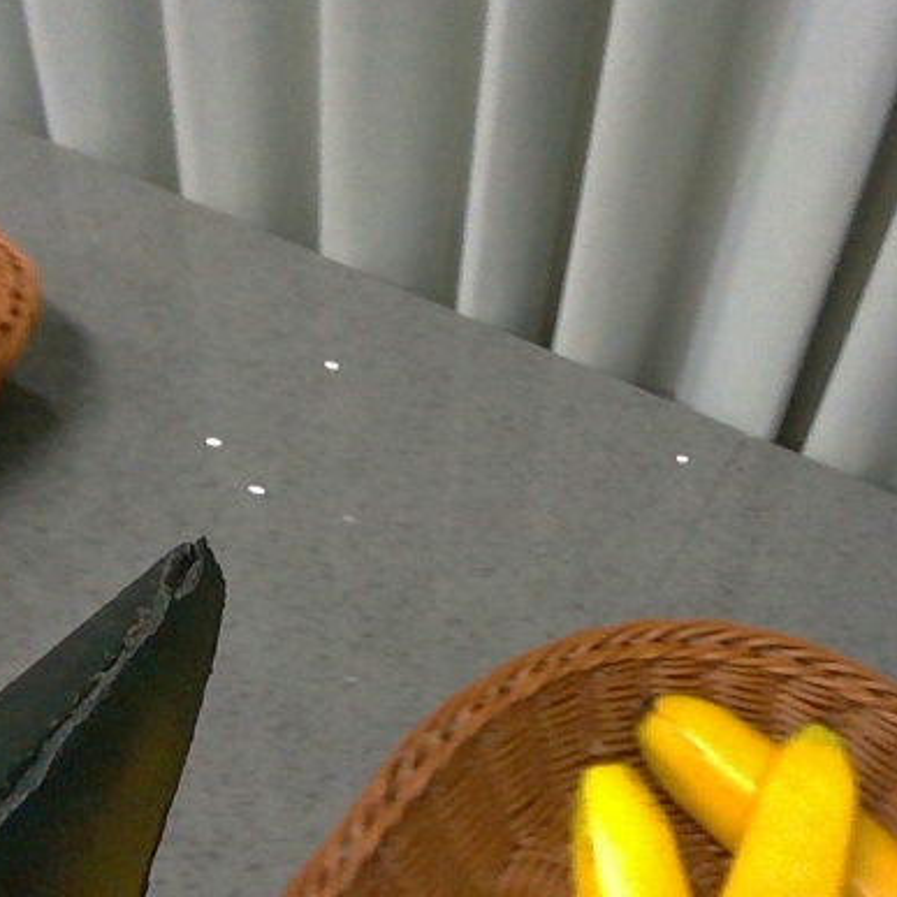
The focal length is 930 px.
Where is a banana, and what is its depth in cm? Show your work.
Location: (622, 844)
Endpoints: (573, 829), (671, 829)
Span in the image = 671 - 573 = 98 px
Actual span: about 3.2 cm
Distance from the camera = focal length * actual span / span in the image = 930 * 3.2 / 98 = 30.4 cm
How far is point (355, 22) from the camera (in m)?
0.56
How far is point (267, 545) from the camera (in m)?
0.46
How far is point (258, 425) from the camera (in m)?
0.53
